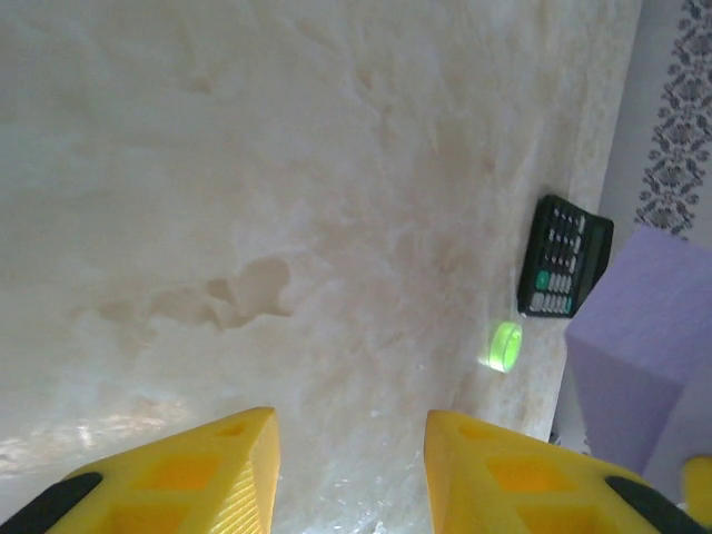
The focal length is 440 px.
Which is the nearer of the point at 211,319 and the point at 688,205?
the point at 211,319

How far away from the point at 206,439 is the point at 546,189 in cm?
42.4

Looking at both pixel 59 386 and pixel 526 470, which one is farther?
pixel 59 386

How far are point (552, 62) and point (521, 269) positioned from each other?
0.182 metres

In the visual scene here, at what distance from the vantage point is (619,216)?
0.659 meters

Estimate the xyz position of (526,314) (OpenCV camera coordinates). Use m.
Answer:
(0.170, 0.042, 0.417)

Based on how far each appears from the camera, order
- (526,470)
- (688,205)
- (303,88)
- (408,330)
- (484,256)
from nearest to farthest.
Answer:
(526,470)
(303,88)
(408,330)
(484,256)
(688,205)

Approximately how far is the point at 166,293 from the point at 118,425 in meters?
0.046

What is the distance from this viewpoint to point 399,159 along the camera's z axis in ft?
0.762

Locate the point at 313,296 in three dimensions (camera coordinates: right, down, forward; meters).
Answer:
(-0.016, 0.012, 0.202)

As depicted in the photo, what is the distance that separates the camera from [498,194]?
33.8 cm

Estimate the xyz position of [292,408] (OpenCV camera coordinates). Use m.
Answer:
(-0.027, 0.065, 0.206)

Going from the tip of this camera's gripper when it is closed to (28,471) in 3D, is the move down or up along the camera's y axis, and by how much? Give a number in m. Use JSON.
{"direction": "down", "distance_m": 0.024}

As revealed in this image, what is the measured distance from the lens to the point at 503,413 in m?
0.459

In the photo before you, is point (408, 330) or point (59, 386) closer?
point (59, 386)

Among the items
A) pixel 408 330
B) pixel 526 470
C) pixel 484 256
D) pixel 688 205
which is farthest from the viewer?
pixel 688 205

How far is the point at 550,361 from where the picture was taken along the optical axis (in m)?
0.568

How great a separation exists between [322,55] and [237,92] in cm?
4.6

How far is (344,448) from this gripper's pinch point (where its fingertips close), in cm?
16.6

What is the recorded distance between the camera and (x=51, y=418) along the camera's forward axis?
12.7 centimetres

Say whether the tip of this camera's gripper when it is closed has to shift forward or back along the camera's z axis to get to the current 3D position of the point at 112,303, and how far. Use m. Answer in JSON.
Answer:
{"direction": "forward", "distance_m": 0.040}

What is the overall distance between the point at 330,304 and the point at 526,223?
261 mm

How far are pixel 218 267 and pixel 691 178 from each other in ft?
2.300

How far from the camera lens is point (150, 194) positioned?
13.6 centimetres

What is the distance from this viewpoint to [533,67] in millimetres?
343

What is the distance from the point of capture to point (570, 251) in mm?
448

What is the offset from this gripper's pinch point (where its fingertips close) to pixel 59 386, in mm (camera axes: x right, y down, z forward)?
(-85, 0, 33)
